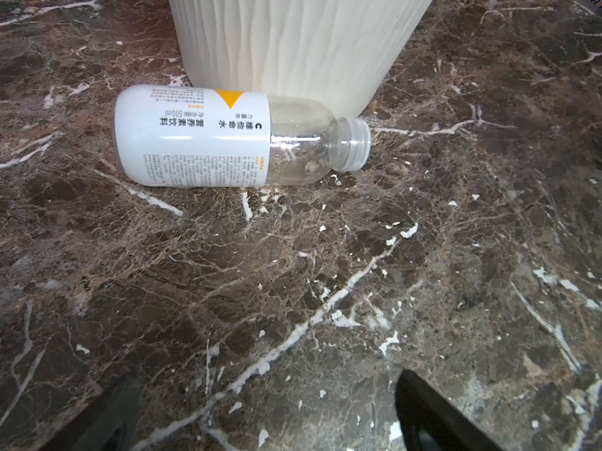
Operator: Lateral offset direction of the white-labelled bottle at x=191, y=135 relative to the TCP: left or right? Reply in plain English.
Robot: The answer is left.
Operator: For the white-labelled bottle at x=191, y=135, give the up-or-down offset from the gripper's boresight in the wrist image. Reply in plain English.
Robot: 0.059m up in the wrist view.
Operator: Is the gripper going to be short of the white-labelled bottle at x=191, y=135 even after moving 0.05m in the direction it points?
Robot: Yes
